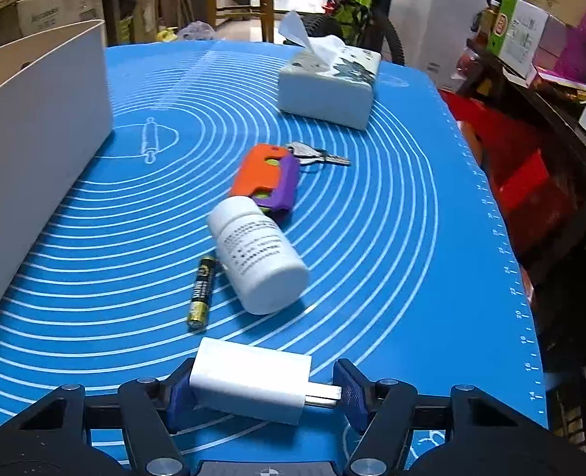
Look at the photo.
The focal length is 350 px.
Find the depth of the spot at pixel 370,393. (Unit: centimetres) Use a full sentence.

The camera is separated from the spot at pixel 370,393 by 9.4cm.

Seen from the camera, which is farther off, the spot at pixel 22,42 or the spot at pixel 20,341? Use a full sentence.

Of the pair the spot at pixel 22,42 and the spot at pixel 20,341, the one farther out is the spot at pixel 22,42.

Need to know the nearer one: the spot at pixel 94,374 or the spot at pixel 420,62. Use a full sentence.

In this photo, of the spot at pixel 94,374 and the spot at pixel 420,62, the one closer to the camera is the spot at pixel 94,374.

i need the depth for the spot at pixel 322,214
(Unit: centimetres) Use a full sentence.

In this image, the depth of the spot at pixel 322,214 is roughly 23.5cm.

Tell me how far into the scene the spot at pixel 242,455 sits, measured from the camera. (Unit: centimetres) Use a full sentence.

By my estimate, the spot at pixel 242,455 is 12.7cm from the camera.

